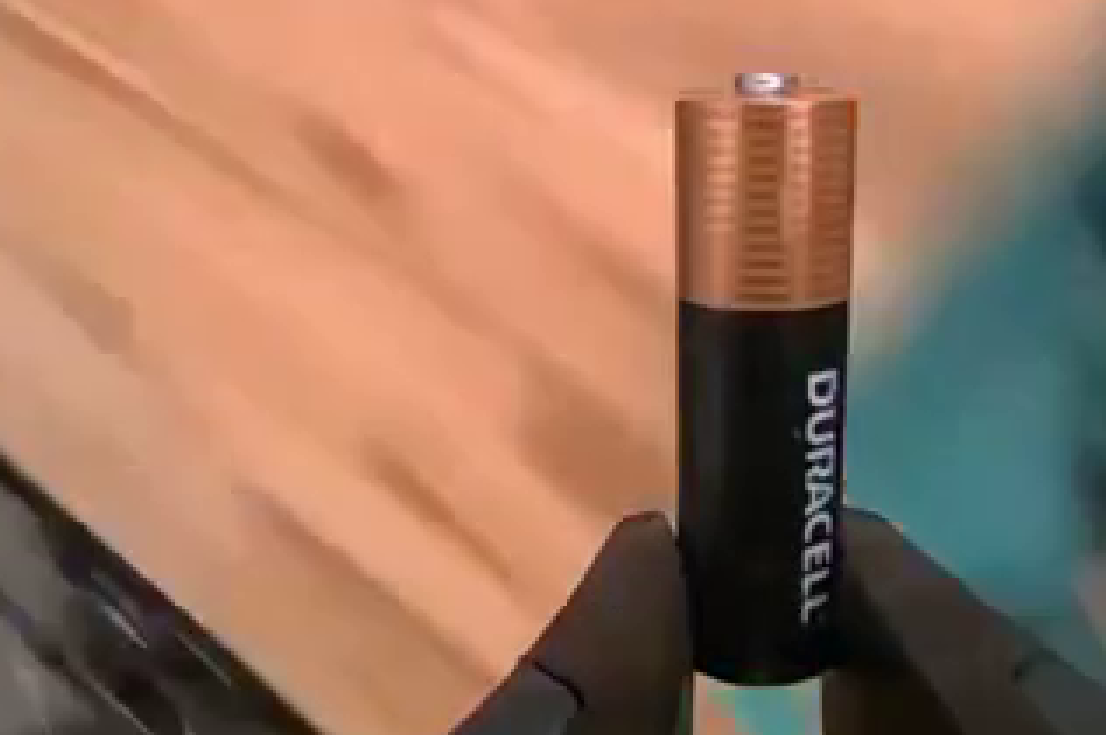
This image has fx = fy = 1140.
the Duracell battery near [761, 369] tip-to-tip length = 4.9 cm
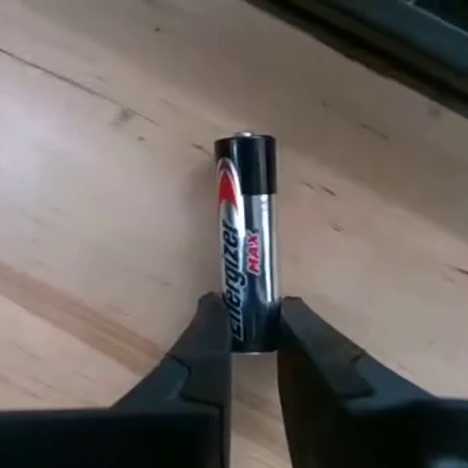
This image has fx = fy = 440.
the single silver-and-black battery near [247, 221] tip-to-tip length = 4.4 cm
